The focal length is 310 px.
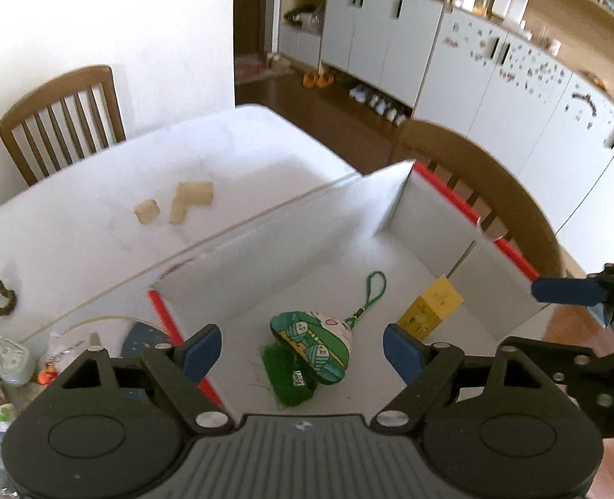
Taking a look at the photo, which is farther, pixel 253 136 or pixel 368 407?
pixel 253 136

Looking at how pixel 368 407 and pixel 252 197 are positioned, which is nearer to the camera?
pixel 368 407

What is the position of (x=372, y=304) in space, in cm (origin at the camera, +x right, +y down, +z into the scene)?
(7.0, 5.9, 32.5)

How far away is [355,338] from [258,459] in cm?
26.4

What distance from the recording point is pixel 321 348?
0.798ft

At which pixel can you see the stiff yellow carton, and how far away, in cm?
[429,314], 25.2 cm

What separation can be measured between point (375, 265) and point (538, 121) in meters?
1.618

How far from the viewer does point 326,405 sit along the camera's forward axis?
0.255 m

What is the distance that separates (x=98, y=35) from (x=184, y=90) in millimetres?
469

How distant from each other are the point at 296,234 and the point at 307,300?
8.3 centimetres

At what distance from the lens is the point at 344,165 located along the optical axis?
0.467 m

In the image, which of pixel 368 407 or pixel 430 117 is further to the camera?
pixel 430 117

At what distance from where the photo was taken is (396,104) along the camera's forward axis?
203.1 cm

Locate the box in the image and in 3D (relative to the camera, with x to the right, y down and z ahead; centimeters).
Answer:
(289, 236), at (-1.5, -1.1, 26.6)

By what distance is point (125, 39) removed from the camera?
2.510ft

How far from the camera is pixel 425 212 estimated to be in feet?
1.074

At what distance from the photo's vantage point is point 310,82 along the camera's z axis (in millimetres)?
2320

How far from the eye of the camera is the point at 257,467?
44 mm

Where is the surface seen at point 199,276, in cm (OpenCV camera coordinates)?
(-8.0, 2.0, 21.8)
